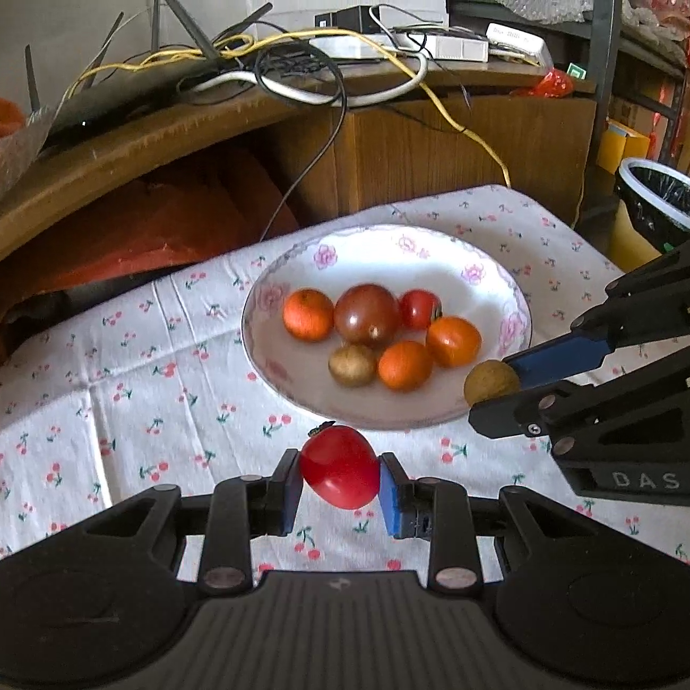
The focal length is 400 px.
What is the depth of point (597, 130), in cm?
44.8
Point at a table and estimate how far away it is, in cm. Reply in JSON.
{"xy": [87, 404], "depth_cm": 23.9}
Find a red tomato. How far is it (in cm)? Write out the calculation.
Location: (339, 466)
Opposite edges: (312, 435), (372, 500)
Apparent size = √((372 − 312)² + (500 − 435)²) = 88 px
Actual size ≈ 3.4 cm
Distance = focal length × actual size ÷ apparent size = 400 × 3.4 ÷ 88 = 15.5 cm
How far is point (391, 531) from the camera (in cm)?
10.7
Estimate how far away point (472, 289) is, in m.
0.269
